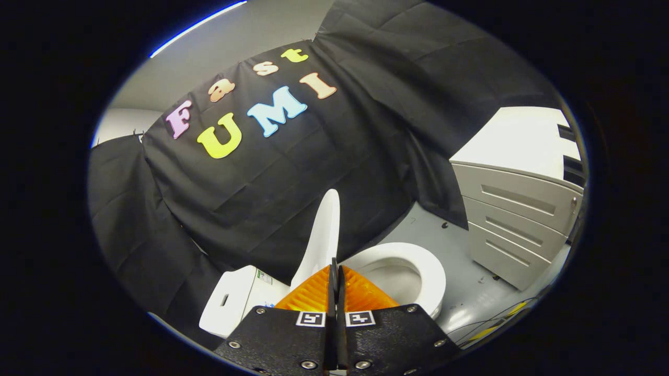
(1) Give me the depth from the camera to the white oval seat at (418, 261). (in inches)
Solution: 13.7 in.
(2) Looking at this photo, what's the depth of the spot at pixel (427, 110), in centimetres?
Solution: 81.3 cm.
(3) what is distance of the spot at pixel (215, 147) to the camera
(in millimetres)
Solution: 915 mm.
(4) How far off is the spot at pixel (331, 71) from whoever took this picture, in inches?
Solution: 40.1 in.
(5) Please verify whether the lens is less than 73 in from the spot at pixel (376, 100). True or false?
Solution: True.
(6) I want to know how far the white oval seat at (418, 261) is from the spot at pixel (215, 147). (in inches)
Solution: 52.0 in.
